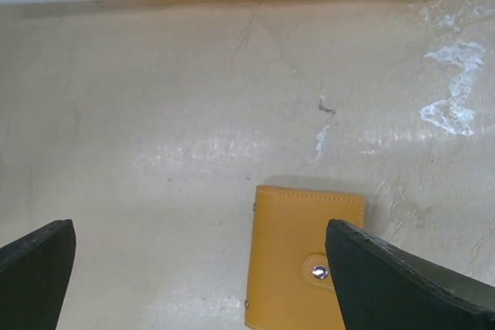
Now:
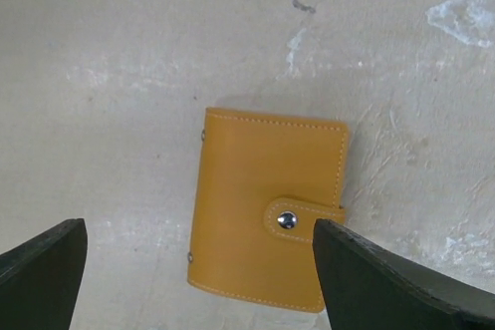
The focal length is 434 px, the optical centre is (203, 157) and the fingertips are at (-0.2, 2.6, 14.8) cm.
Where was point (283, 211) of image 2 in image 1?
[316, 265]
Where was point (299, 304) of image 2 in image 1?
out of view
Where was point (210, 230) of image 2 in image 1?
[261, 281]
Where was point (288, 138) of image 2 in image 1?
[318, 208]
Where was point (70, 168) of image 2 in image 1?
[153, 234]
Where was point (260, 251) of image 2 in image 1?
[301, 298]
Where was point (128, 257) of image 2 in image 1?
[198, 305]
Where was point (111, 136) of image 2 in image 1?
[184, 208]
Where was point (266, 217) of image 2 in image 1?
[303, 270]
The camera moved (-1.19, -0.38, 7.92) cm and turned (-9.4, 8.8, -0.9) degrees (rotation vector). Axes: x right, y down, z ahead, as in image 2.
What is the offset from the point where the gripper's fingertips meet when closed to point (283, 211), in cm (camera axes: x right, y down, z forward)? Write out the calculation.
Same point in image 1: (316, 265)
Lens distortion: small
With the camera's turn undone = (316, 265) rotated by (9.4, -8.8, 0.9) degrees = (244, 191)
Shift in x = 244 - 283 = -39 px
Pixels from centre = 244 - 203 = 41 px
Depth = (focal length · move right - pixels from centre · move ahead) / shift = (434 · (-1.19) - 41 · 7.92) / (-39) = (-516.46 - 324.72) / (-39) = -841.18 / (-39) = 21.6 cm
Right of the camera = (x - centre x) · depth / focal length = (283 - 203) · 21.6 / 434 = 4.0 cm
Down from the camera = (y - centre y) · depth / focal length = (211 - 157) · 21.6 / 434 = 2.7 cm
Offset = (right, down, depth) - fingertips = (4.0, 2.7, 21.6) - (-0.2, 2.6, 14.8) = (4.2, 0.1, 6.8) cm
Would closing now pinch that exact spot? no
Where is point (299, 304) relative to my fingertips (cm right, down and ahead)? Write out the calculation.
Same point in image 1: out of view, so can't triangulate
Estimated depth ≈ 23.4 cm
Right of the camera = (x - centre x) · depth / focal length = (299 - 203) · 23.4 / 434 = 5.2 cm
Down from the camera = (y - centre y) · depth / focal length = (304 - 157) · 23.4 / 434 = 7.9 cm
Offset = (right, down, depth) - fingertips = (5.2, 7.9, 23.4) - (-0.2, 2.6, 14.8) = (5.4, 5.3, 8.6) cm
Would closing now pinch that exact spot? no
